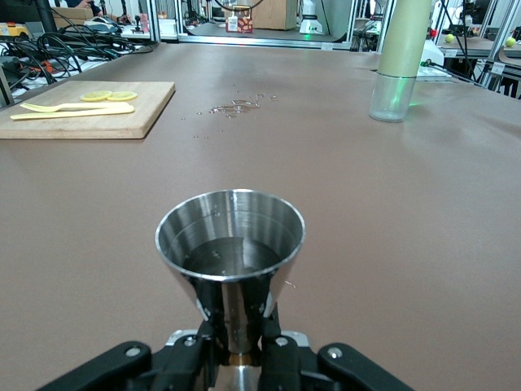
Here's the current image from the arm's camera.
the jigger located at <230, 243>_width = 4.4 centimetres.
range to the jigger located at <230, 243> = 12.9 centimetres.
